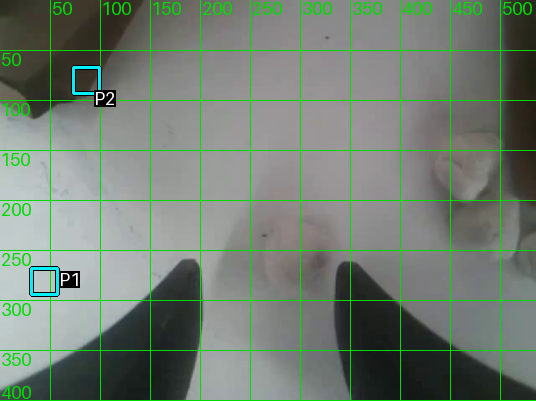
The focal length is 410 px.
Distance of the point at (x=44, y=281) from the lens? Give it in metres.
The depth is 0.134 m.

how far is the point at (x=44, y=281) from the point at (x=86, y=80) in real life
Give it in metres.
Estimated: 0.066 m.

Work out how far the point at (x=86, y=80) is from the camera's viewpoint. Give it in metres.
Approximately 0.131 m.

